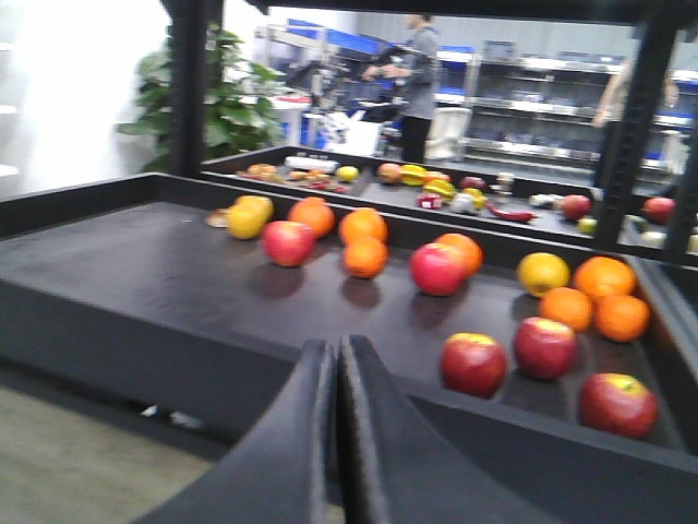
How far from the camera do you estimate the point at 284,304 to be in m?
0.864

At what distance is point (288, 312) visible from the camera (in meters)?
0.834

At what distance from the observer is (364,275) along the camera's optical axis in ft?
3.266

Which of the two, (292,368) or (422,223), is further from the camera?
(422,223)

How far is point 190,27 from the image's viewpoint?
1.336 metres

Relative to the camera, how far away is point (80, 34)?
257.0 cm

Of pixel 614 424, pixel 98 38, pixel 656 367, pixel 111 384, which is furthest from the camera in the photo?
pixel 98 38

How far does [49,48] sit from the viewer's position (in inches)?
104.21

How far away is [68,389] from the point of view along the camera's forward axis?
2.534 ft

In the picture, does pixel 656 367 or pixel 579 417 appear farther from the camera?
pixel 656 367

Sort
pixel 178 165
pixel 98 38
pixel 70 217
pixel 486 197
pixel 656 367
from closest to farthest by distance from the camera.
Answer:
pixel 656 367, pixel 70 217, pixel 178 165, pixel 486 197, pixel 98 38

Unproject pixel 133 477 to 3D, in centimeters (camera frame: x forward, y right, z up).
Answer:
(77.1, -28.7, -33.6)

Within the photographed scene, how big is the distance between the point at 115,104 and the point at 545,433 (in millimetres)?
2822

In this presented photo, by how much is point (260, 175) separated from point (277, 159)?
1.107 feet

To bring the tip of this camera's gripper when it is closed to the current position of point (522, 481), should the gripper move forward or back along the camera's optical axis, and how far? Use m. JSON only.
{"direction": "forward", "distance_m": 0.385}

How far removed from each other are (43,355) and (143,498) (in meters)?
0.256

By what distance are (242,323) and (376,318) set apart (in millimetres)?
209

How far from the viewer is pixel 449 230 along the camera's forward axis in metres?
1.185

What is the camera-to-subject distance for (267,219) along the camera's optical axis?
1317mm

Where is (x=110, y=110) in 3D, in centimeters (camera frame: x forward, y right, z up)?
(279.4, -116.3, 66.6)

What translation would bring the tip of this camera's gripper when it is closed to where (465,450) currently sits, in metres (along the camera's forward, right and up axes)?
(0.397, 0.122, -0.170)

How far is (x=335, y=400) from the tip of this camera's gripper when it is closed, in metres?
0.229

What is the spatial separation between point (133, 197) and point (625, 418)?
3.779ft

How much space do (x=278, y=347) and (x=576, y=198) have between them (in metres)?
1.324

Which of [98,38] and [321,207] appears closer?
[321,207]

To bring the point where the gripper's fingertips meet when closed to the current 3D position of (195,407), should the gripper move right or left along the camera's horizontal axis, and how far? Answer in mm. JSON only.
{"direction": "left", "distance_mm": 162}

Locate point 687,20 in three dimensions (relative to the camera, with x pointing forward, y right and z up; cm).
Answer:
(98.7, 64.0, 40.2)
